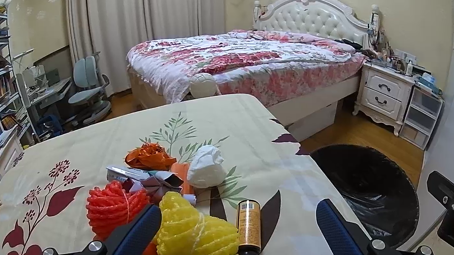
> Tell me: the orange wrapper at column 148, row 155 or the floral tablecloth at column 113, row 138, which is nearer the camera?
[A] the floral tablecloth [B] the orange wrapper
[B] the orange wrapper
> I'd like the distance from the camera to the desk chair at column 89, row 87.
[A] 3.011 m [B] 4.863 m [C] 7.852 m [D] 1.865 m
[D] 1.865 m
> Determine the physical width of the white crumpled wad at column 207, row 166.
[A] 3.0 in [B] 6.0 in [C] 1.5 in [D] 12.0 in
[C] 1.5 in
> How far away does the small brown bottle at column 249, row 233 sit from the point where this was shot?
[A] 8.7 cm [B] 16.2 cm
[B] 16.2 cm
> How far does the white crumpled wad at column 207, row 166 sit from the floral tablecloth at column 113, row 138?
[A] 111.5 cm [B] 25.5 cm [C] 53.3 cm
[B] 25.5 cm
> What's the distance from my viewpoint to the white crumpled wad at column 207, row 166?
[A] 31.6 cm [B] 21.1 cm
[B] 21.1 cm
